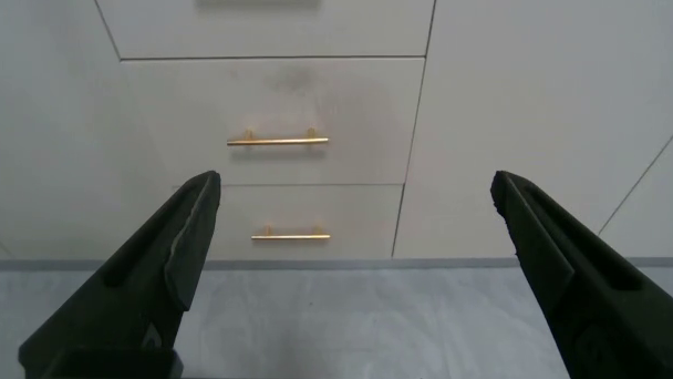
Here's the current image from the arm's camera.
(1) Which of the two, point (142,37) or point (612,180), is further from the camera?
Solution: point (612,180)
(2) Let me check the distance from point (248,257) to point (456,24).
Solution: 51.6 cm
(3) In this picture, how far from the camera is point (341,328)?
Solution: 69.9 cm
(4) Pick the nearer of point (248,257) and point (249,88).
Solution: point (249,88)
(5) Checking: how far is point (456,24) from my camera right now?
Solution: 40.3 cm
(6) If I'm looking through this camera, how far away is point (114,103)?
Solution: 46.0 cm
(7) Point (249,88) from point (612,180), distance?
Solution: 56.5 cm
